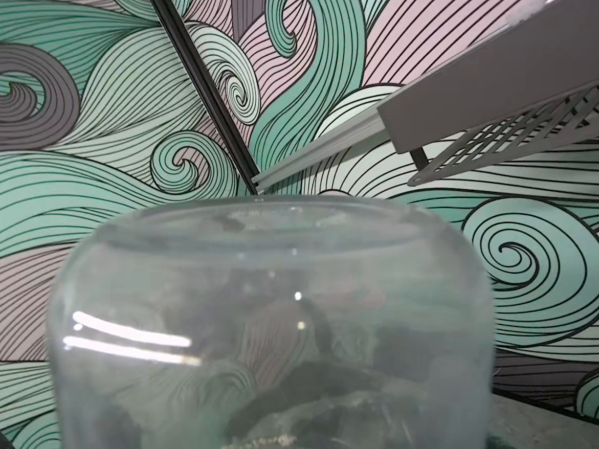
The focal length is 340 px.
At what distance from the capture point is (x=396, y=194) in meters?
0.496

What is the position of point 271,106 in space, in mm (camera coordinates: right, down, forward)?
(-50, -191, 602)

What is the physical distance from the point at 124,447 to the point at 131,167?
64.2cm

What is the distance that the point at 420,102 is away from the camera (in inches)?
8.86

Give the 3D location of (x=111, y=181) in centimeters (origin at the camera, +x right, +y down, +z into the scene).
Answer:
(-34.5, -7.3, 60.6)

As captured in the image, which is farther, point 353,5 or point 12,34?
point 12,34

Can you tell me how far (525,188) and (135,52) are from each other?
26.65 inches

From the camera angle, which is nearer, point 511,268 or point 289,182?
point 511,268

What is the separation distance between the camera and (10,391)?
49.6cm

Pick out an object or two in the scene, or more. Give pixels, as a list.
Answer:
- clear glass jar (273, 353)

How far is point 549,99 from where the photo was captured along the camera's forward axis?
17.5 centimetres

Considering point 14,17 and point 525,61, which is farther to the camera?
point 14,17

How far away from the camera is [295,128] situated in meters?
0.581

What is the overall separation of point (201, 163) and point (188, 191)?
0.062 meters

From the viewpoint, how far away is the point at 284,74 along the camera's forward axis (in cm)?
54.6

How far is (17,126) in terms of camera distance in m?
0.540

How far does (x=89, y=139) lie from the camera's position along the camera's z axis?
0.593 meters
